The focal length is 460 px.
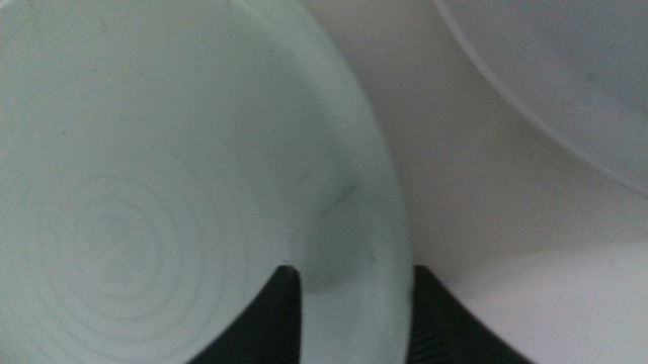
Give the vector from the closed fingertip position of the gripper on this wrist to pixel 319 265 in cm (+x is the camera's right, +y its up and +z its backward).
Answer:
(-0.8, 0.9, -0.3)

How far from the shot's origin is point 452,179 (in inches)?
4.84

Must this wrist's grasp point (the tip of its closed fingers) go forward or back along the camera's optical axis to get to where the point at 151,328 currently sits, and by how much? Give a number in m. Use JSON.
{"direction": "forward", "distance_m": 0.023}

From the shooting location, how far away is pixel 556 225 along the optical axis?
117mm

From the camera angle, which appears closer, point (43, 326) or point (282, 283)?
point (282, 283)

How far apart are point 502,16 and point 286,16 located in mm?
55

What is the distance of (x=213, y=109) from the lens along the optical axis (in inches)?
4.91

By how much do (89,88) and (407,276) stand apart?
10.5 centimetres

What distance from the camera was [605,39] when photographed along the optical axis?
10.9 centimetres

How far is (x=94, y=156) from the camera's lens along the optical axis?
0.137 m

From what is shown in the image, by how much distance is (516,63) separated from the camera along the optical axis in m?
0.115

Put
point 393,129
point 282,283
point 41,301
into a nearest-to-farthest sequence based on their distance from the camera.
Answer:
point 282,283, point 393,129, point 41,301

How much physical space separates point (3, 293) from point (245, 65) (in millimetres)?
119

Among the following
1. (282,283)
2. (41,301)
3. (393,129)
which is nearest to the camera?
(282,283)

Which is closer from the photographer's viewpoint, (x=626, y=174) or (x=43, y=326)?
(x=626, y=174)

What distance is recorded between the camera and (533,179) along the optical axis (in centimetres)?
11.7

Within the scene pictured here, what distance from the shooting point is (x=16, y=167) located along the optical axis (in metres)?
0.145

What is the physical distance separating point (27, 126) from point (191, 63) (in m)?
0.060

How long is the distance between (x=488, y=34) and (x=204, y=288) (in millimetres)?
104

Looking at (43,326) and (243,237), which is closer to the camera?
(243,237)

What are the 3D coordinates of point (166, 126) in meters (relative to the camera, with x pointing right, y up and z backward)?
(-0.044, 0.015, -0.129)

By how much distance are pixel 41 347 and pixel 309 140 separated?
12.1 centimetres

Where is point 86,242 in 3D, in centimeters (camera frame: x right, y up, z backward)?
(-7.5, -1.9, -14.4)

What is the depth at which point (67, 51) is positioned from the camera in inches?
5.28

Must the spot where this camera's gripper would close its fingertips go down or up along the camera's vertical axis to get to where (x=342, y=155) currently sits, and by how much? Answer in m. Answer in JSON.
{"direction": "up", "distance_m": 0.038}

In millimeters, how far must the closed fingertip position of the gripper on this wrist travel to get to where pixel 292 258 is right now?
19

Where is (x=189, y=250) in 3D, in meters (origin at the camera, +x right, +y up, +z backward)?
(-0.039, -0.020, -0.134)
